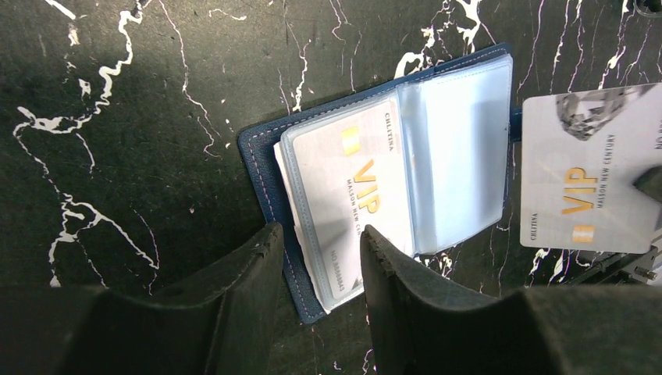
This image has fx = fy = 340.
**How far away does point (338, 352) sit from the point where this was shot?
A) 101 mm
B) 387 mm
C) 197 mm**
C

**For this image, determine the depth of point (459, 257).
A) 227 mm
B) 384 mm**
A

**For my depth test, please say which of point (129, 249) and point (422, 286) is the farther object.
A) point (129, 249)
B) point (422, 286)**
A

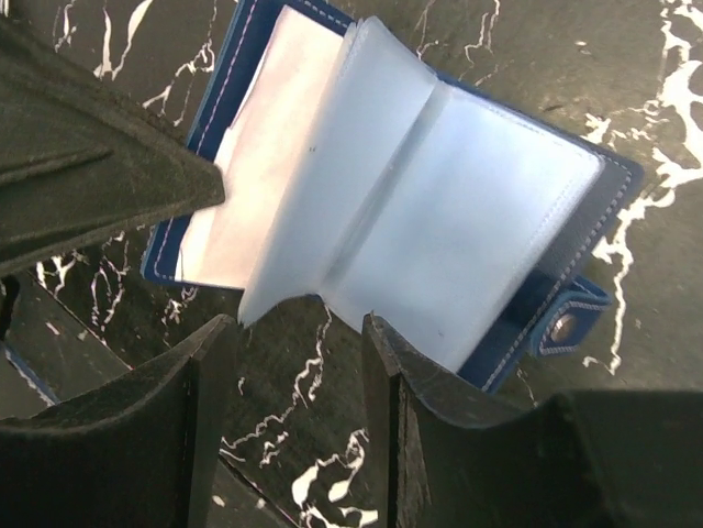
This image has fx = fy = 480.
**How far away does point (582, 351) sit from the point where this was shot?
A) 96 mm
B) 178 mm
C) 52 mm**
B

**For this image, determine the depth of point (285, 182).
A) 69 mm
B) 32 mm
C) 150 mm**
C

**For my depth test, please say which of point (558, 113) and point (237, 470) is the farther object.
A) point (237, 470)
B) point (558, 113)**
A

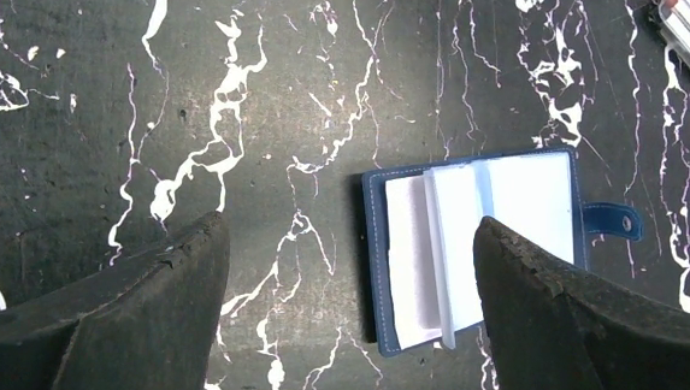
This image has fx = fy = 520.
**How far away does point (513, 306) sit from the point where this was shot?
A) 199 mm
B) 62 mm
C) 111 mm**
C

**For this image, determine the depth of point (567, 94).
A) 732 mm
B) 75 mm
C) 160 mm
D) 343 mm**
D

**For my depth test, please say which of point (397, 161) and point (667, 224) is the farther object.
A) point (667, 224)
B) point (397, 161)**
A

